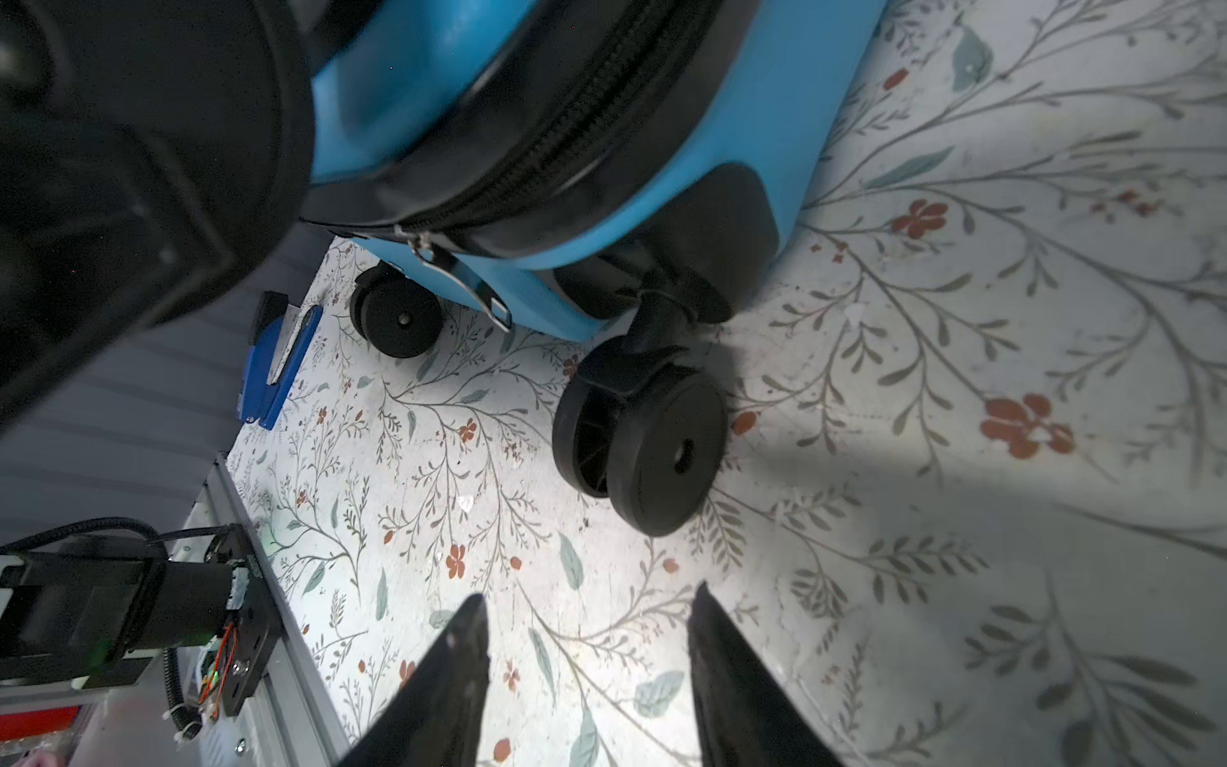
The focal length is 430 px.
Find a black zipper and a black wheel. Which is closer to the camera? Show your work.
Black zipper: pixel (662, 27), depth ≈ 8.3 cm
Black wheel: pixel (666, 449), depth ≈ 13.7 cm
Depths: 8.3 < 13.7
Closer: black zipper
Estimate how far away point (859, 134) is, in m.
0.183
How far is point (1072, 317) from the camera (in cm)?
12.4
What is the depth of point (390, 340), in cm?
32.6
